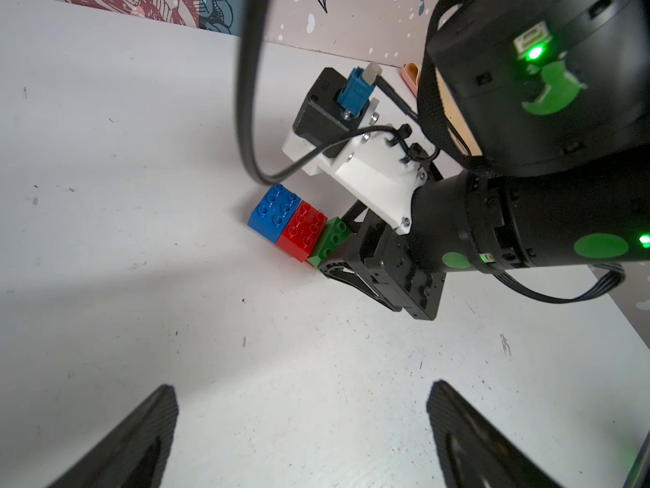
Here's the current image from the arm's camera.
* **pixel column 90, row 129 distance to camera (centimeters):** 24.5
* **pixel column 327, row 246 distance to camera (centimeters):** 26.0
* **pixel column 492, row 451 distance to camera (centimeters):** 7.0
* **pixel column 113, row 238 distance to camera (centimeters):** 21.5
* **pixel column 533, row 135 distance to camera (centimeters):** 10.3
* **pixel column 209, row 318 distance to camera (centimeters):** 22.4
